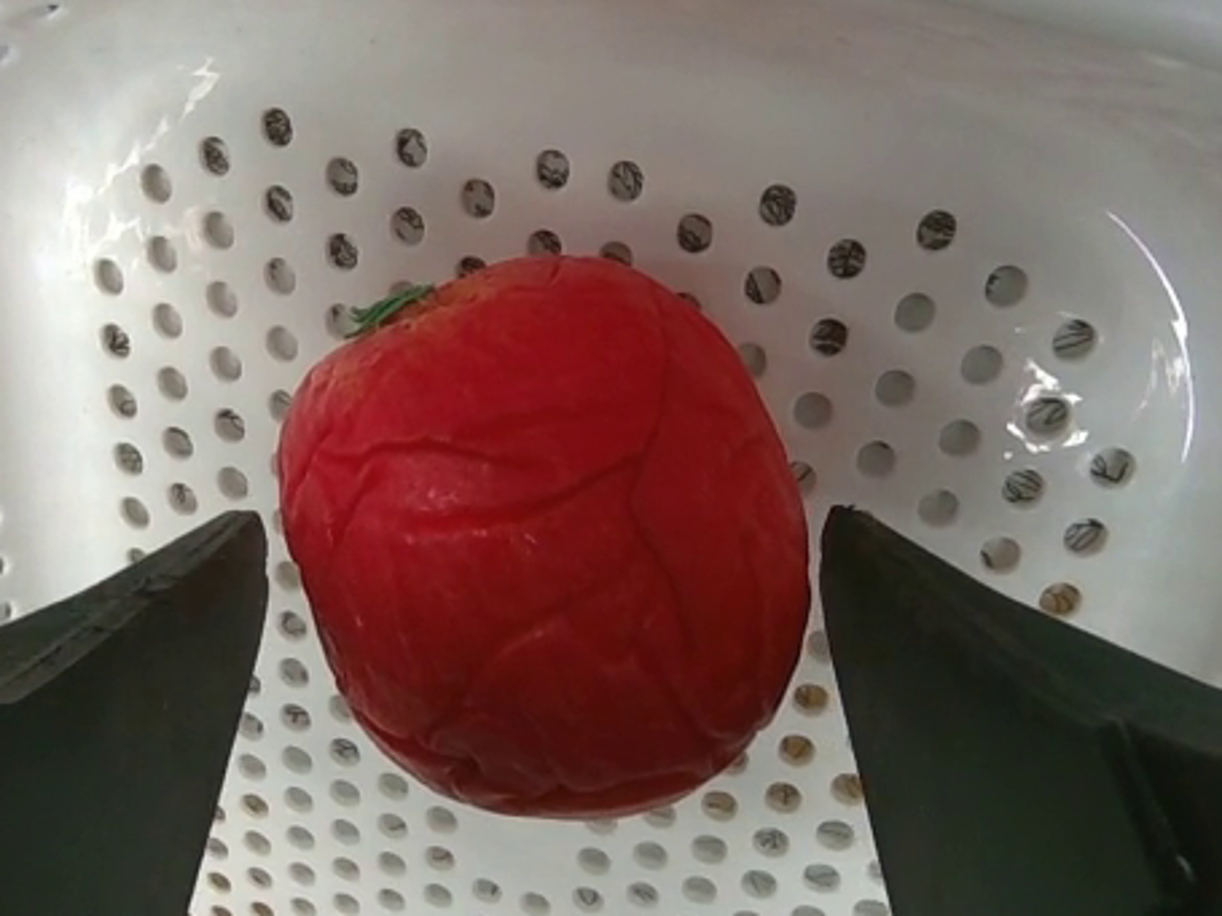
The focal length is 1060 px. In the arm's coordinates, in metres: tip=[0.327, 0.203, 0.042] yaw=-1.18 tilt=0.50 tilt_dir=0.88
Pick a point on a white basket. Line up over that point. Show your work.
White basket: pixel (71, 124)
Spot straight below the gripper: (541, 534)
Error right in the picture ~ -0.081 m
Error up in the picture ~ 0.050 m
Picture right, in the arm's axes = (cos(yaw), sin(yaw)) = (cos(-1.18), sin(-1.18)) = (0.381, -0.925)
Picture up, in the arm's axes = (-sin(yaw), cos(yaw)) = (0.925, 0.381)
Move = error right * picture right + error up * picture up = -0.081 * (0.381, -0.925) + 0.050 * (0.925, 0.381) = (0.015, 0.094) m
Goal = tip + move = (0.327, 0.203) + (0.015, 0.094) = (0.342, 0.297) m
Distance to move = sqrt(0.015**2 + 0.094**2) = 0.095 m
Already lined up (within 0.02 m)? 0.095 >= 0.02, so no
